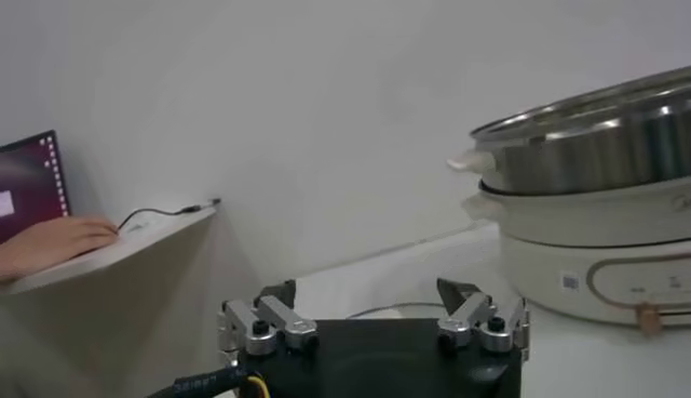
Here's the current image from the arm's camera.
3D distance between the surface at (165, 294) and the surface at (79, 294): 226 mm
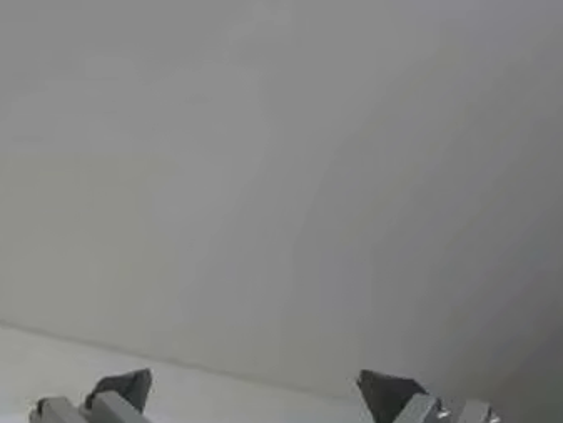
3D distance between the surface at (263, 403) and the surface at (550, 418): 313 mm
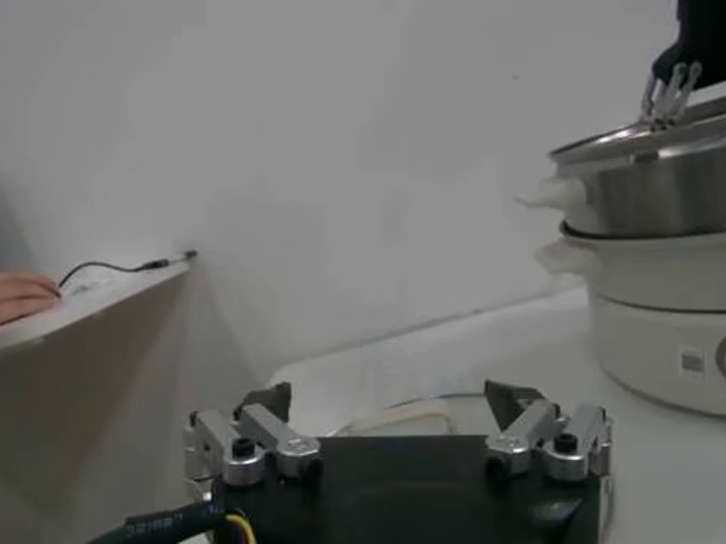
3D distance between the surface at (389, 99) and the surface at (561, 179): 365 mm
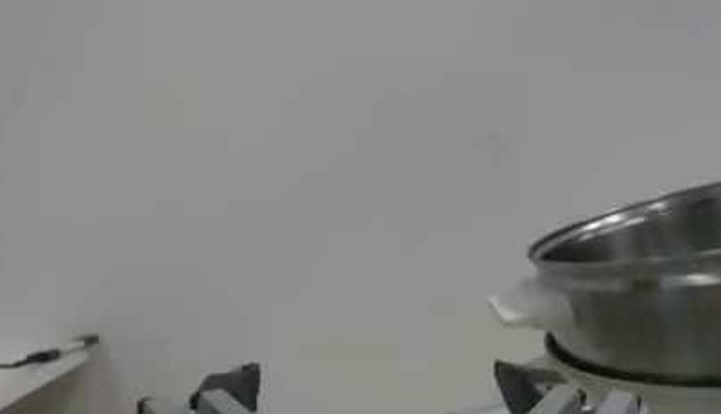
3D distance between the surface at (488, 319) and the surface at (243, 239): 320 mm
